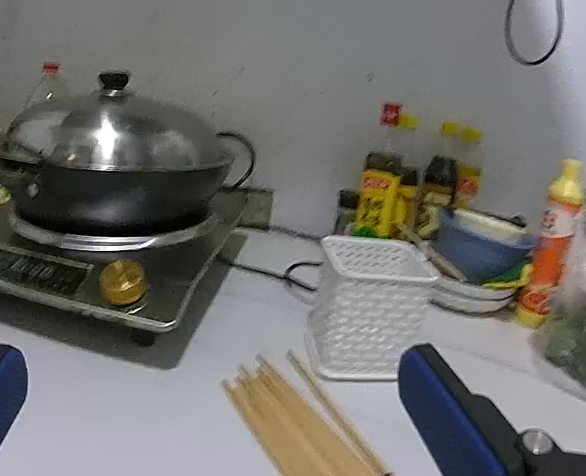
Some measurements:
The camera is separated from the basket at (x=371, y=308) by 39.9cm.
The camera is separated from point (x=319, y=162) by 79.5cm.
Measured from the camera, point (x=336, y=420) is 36.7cm away.
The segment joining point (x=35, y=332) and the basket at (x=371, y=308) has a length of 34.4cm.
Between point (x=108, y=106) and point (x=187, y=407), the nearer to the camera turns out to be point (x=187, y=407).
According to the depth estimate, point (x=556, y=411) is 39.4cm from the camera.
